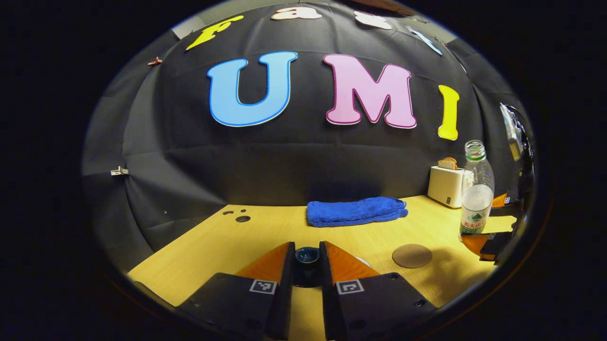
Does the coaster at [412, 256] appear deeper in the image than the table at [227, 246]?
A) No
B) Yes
A
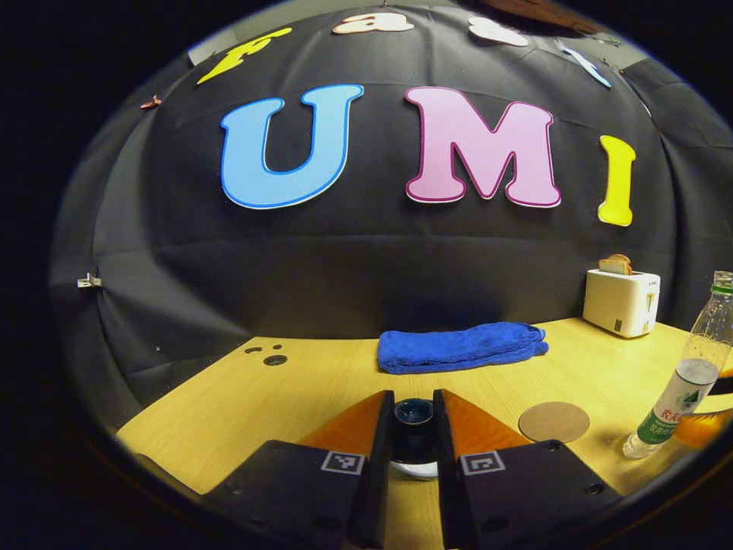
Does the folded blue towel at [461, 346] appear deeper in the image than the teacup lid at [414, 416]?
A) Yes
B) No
A
